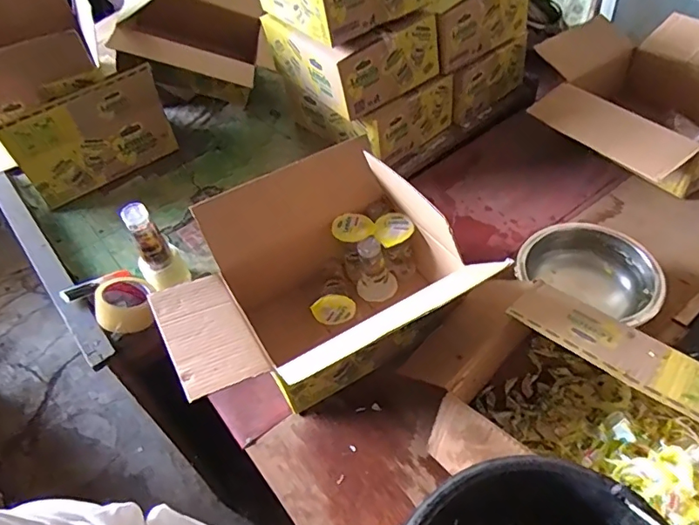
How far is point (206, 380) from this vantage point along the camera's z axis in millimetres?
676

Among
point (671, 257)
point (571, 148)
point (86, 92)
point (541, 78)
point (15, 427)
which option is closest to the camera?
point (671, 257)

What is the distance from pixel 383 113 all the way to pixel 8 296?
167.7cm

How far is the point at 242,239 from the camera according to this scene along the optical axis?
2.650 feet

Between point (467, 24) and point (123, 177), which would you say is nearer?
point (467, 24)

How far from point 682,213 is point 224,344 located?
902mm

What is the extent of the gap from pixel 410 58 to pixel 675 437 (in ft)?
2.588

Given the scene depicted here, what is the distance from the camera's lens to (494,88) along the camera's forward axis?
1.183 meters

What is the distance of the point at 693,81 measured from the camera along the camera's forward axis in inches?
43.24

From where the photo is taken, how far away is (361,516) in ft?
2.243

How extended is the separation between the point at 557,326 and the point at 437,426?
0.206 meters

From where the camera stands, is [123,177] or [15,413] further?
[15,413]

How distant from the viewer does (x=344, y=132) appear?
1136 millimetres

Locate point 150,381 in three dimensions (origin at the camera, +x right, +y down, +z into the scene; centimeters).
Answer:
(-38.9, 23.2, 98.0)

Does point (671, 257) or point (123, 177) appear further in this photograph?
point (123, 177)

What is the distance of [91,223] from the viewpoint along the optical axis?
1.065 meters

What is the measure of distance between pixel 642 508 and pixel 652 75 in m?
1.033

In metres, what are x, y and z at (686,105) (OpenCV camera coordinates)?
(0.752, -0.351, 1.121)

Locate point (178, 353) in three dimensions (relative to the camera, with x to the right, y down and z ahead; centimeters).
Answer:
(-23.8, 12.7, 69.8)

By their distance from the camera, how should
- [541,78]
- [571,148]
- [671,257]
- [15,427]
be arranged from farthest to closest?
[15,427] → [541,78] → [571,148] → [671,257]

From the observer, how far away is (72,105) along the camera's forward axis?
1013 millimetres

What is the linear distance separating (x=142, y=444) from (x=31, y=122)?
974 millimetres

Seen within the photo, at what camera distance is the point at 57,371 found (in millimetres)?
1670
